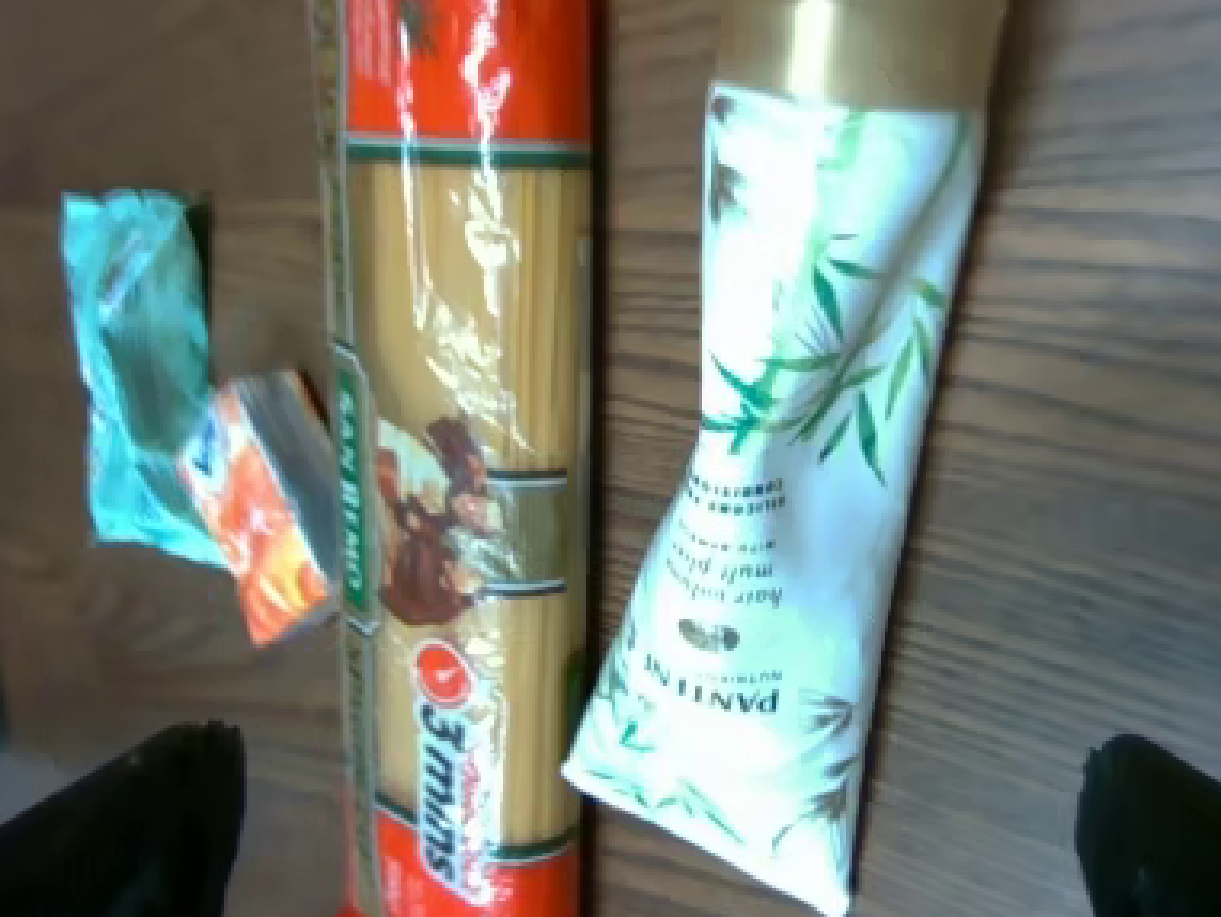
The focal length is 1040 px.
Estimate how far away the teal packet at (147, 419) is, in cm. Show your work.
True span ≈ 12.6 cm
Endpoints: (126, 191), (160, 549)
Apparent span = sqrt((160 - 126)^2 + (549 - 191)^2) = 360 px
Depth = focal length * true span / apparent span = 1040 * 12.6 / 360 = 36.4 cm
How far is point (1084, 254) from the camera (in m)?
0.189
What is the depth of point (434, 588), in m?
0.263
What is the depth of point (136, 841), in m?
0.078
